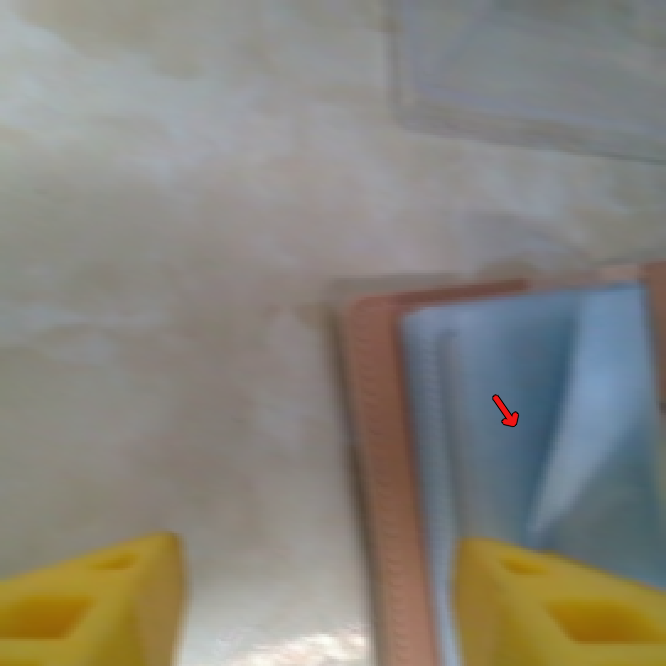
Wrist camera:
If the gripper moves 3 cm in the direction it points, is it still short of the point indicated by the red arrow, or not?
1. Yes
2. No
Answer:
1.
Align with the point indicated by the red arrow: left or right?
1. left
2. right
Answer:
2.
